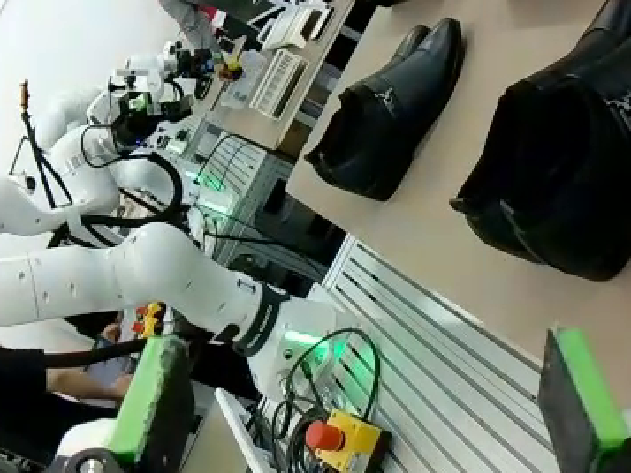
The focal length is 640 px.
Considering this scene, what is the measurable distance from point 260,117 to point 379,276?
1486mm

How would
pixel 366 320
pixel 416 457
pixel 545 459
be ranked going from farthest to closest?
pixel 366 320 > pixel 416 457 > pixel 545 459

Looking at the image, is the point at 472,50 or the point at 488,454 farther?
the point at 472,50

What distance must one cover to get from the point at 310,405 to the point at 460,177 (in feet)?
1.681

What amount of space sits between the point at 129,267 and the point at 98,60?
4.419 m

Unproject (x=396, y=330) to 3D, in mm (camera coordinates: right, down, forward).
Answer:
(121, 143, 952)

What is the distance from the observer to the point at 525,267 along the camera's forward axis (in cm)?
54.8

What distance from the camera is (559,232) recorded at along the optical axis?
1.384ft

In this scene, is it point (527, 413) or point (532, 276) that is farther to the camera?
point (527, 413)

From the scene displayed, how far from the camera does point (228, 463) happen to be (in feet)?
3.714

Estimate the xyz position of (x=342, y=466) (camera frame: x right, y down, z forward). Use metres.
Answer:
(0.033, 0.312, 0.827)

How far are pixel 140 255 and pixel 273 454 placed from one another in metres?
0.421

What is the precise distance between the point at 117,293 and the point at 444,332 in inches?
19.54

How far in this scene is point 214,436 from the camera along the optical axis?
1238 millimetres

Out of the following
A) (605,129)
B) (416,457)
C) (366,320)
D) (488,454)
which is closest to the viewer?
(605,129)

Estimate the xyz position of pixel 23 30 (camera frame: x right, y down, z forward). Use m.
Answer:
(-2.386, -1.616, 4.638)

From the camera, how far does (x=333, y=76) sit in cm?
220.5

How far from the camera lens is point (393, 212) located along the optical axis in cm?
81.8

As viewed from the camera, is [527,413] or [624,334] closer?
[624,334]

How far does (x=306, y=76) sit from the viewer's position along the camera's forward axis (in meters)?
2.135

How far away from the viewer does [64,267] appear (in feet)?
3.067

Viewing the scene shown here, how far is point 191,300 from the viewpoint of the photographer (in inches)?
39.36

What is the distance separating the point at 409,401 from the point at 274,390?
308 mm
